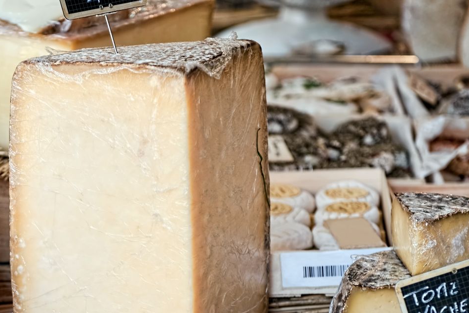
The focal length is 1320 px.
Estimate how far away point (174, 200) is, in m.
1.127
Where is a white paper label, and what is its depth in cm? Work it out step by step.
Pixel: (319, 266)
Edge pixels: (282, 274), (387, 249)
Apparent size = √((387 - 282)² + (274 - 249)²) = 108 px
Actual size ≈ 11.0 cm
Distance from the camera = focal length × actual size / apparent size = 1320 × 11.0 / 108 = 134.4 cm
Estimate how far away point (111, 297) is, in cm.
119.0
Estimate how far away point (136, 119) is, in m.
1.121
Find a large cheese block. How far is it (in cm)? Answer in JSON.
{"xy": [137, 200], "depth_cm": 114.5}
